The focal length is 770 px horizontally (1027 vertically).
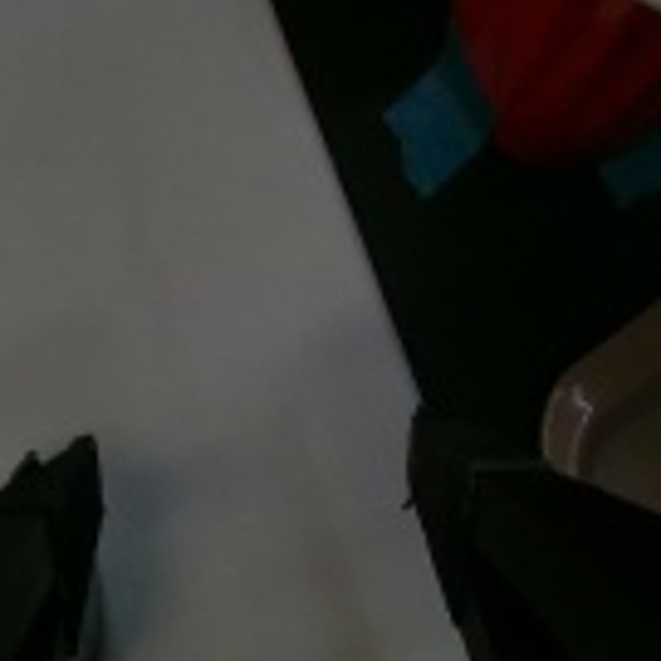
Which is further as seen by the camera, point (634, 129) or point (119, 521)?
point (119, 521)

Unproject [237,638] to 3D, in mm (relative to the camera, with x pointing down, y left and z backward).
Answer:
(65, 26, -211)

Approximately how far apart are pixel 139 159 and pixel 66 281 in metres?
0.036

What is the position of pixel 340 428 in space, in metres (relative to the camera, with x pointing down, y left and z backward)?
(0.021, -0.002, -0.219)

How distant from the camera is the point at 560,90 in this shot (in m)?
0.173

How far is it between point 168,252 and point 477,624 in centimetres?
13.4

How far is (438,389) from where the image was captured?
0.221 meters

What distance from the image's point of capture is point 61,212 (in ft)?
0.742

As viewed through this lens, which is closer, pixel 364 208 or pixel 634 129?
pixel 634 129

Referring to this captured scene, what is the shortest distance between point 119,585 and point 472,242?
0.408 feet

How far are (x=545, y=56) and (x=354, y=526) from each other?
0.103 metres

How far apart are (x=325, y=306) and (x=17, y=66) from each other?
0.113m

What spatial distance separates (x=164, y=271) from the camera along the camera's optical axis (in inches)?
8.83

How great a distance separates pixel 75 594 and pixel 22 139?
14.3 centimetres

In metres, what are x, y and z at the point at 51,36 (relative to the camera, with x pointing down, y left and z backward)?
(-0.070, 0.088, -0.234)

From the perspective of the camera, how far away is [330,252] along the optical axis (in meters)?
0.225

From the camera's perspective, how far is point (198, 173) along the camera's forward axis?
228 mm

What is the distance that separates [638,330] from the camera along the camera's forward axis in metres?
0.215

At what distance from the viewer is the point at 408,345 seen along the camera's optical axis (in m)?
0.222

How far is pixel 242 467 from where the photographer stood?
21.7cm

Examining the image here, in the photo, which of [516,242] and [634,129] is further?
[516,242]
